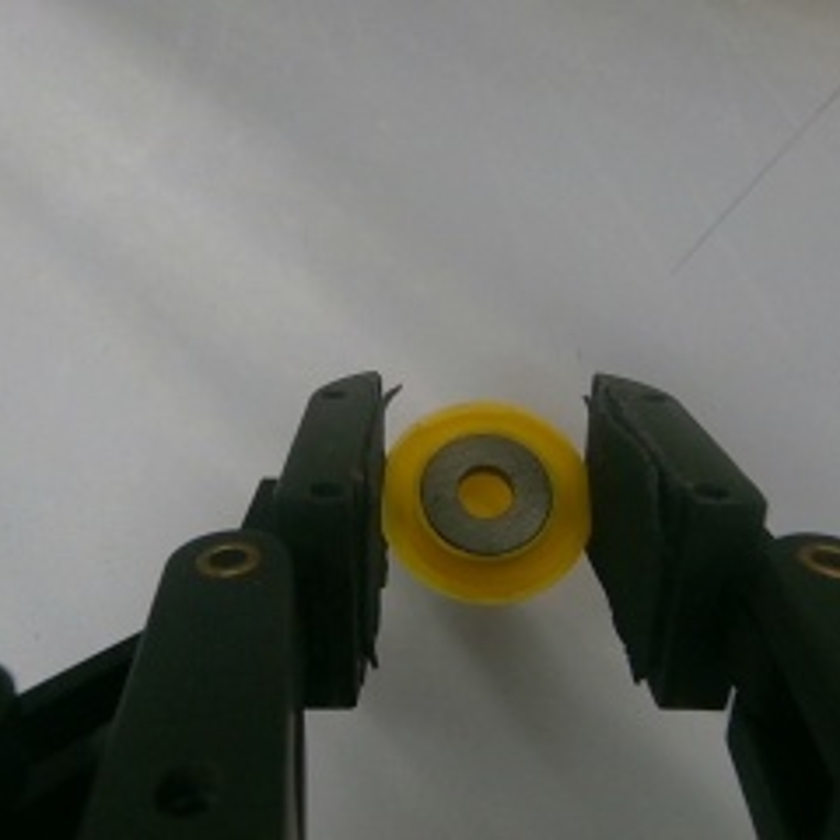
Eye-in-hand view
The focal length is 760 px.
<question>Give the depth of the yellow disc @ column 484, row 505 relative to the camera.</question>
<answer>9.1 centimetres</answer>
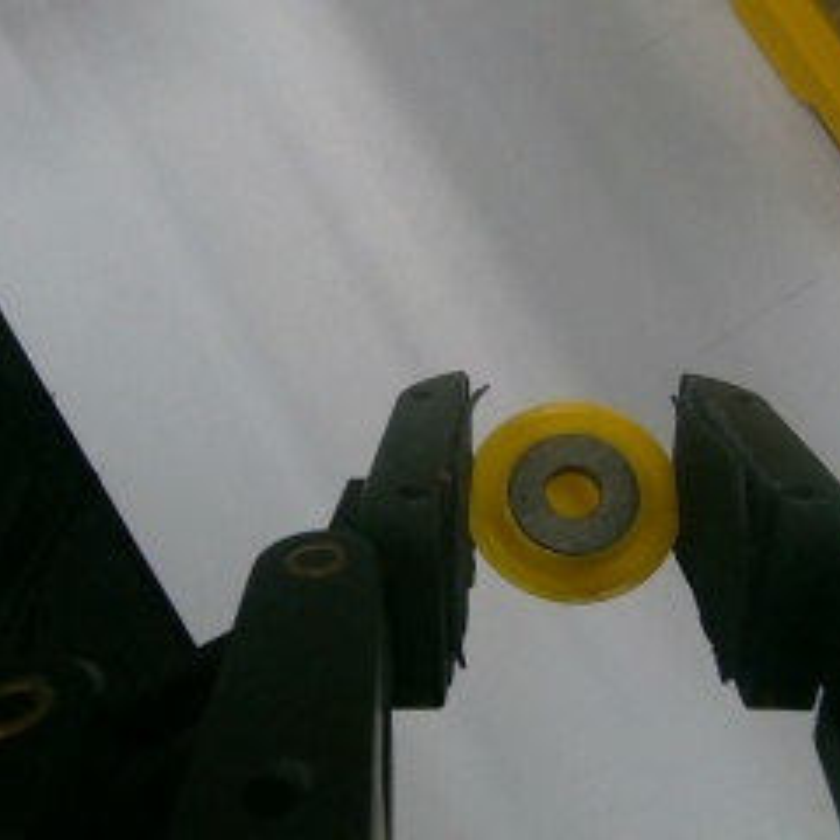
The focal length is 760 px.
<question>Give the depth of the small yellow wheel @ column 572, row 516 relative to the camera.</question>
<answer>9.6 centimetres</answer>
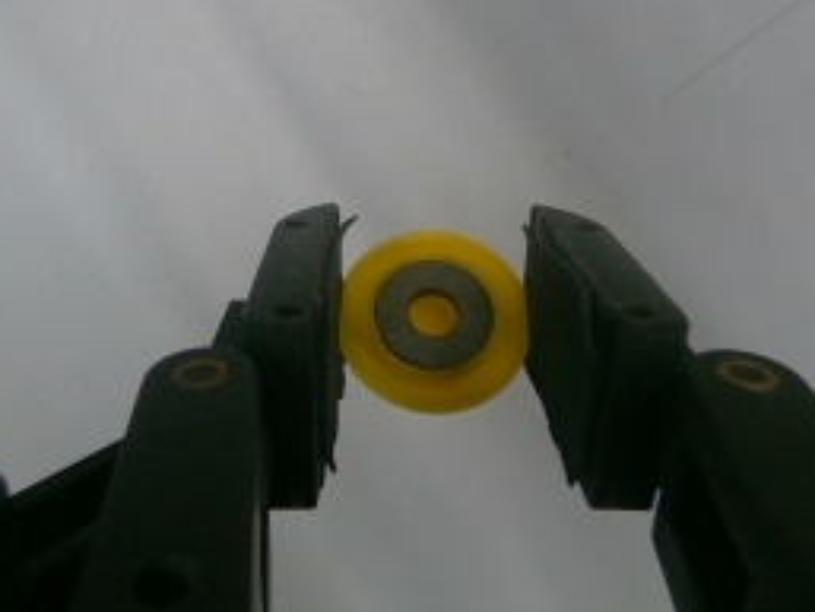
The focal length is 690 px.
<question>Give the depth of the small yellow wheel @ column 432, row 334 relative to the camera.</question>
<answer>9.3 centimetres</answer>
